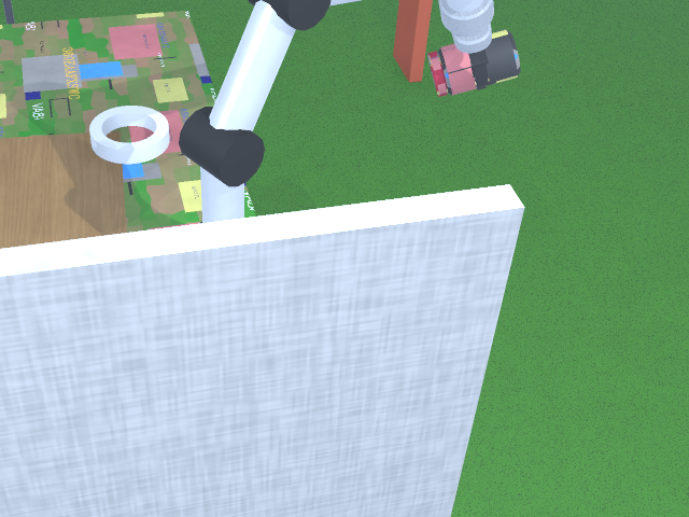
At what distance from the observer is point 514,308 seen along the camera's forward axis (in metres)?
2.235

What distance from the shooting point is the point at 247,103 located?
1.066 m

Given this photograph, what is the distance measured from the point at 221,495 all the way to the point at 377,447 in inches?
4.03

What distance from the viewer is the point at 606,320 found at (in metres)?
2.226

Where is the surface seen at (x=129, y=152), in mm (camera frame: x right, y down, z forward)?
(-293, -145, 1334)

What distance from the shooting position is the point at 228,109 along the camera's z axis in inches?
42.03

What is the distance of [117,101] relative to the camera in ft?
4.790

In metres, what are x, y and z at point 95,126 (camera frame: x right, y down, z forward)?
(-0.348, -0.184, 1.367)

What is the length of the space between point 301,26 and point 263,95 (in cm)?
8.6

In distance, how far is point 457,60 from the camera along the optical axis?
1383 millimetres

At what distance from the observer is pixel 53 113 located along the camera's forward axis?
4.679 feet

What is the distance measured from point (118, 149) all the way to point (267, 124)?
4.630 ft

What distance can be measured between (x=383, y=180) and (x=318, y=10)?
4.991ft

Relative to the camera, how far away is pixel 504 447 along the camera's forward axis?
1938 mm
